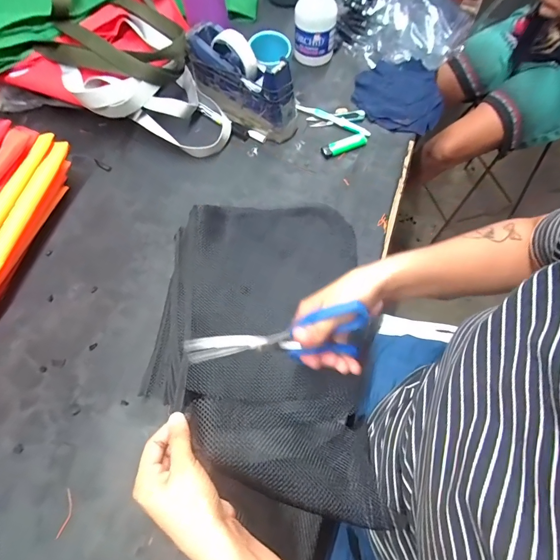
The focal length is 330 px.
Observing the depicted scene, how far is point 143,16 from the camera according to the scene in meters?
0.571

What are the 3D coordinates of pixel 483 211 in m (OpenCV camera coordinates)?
(0.819, -0.277, 1.309)

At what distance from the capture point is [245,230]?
50.0 cm

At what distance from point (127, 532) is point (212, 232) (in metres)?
0.367

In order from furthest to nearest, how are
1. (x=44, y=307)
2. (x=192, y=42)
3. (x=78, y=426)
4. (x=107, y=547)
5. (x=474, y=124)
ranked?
(x=474, y=124), (x=192, y=42), (x=44, y=307), (x=78, y=426), (x=107, y=547)

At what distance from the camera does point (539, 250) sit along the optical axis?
0.324 meters

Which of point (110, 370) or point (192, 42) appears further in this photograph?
point (192, 42)

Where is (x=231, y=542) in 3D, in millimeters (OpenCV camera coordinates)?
(-38, 204, 262)

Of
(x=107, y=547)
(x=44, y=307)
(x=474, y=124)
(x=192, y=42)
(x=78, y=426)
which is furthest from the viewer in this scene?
(x=474, y=124)

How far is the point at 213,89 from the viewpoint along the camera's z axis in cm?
56.1

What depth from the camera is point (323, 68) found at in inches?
25.90

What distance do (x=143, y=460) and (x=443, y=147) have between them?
956 mm

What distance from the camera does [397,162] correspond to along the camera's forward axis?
0.548m

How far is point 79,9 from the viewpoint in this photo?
1.869 ft

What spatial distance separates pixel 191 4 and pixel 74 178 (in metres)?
0.387

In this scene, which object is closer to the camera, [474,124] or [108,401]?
[108,401]

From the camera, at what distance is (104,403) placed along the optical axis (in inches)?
16.25

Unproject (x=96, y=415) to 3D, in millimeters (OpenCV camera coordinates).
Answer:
(-224, 165, 408)

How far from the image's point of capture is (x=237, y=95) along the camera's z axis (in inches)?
21.43

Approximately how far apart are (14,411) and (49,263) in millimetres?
202

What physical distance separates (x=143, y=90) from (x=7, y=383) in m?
0.484

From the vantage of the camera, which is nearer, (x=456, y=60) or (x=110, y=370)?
(x=110, y=370)

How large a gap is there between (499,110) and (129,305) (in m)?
0.983
